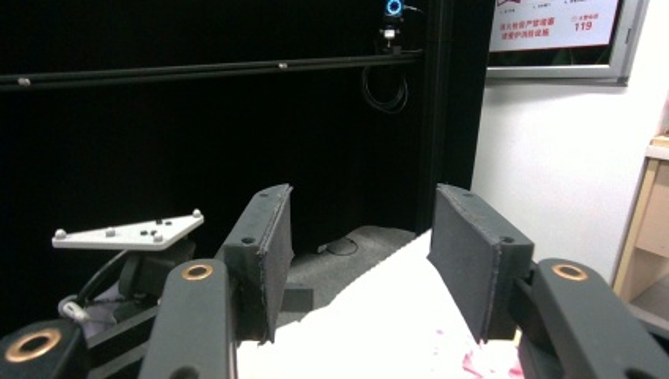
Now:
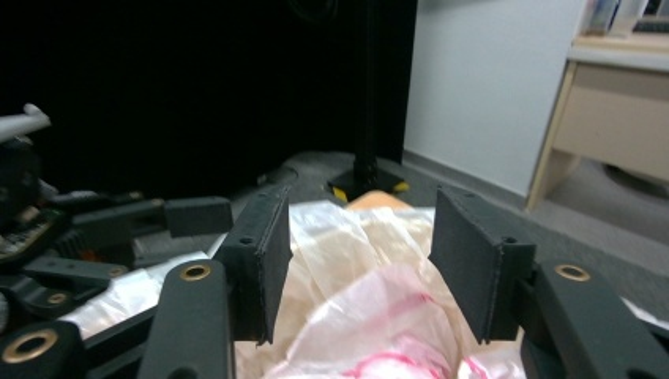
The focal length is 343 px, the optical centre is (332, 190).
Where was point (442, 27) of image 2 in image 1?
[508, 118]
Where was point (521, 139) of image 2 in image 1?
[597, 234]
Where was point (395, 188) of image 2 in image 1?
hidden
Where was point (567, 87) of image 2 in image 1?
[648, 185]
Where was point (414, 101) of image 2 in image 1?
[478, 185]
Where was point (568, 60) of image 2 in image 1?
[648, 158]
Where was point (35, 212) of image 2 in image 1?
hidden
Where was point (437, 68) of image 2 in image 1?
[503, 156]
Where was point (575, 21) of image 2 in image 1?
[652, 120]
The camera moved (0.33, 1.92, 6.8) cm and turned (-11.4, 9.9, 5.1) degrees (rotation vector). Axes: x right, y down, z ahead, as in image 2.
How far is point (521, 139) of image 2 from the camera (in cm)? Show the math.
Match in image 1: (597, 234)
Lens distortion: small
With the camera's turn undone = (597, 234) rotated by (11.4, -9.9, -5.1) degrees = (513, 146)
Disparity in x = 513 − 521 = -8 px, too small to triangulate
Depth by eye ≈ 141.8 cm
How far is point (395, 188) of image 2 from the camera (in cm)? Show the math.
Match in image 1: hidden, so can't triangulate
Depth by eye ≈ 171.7 cm
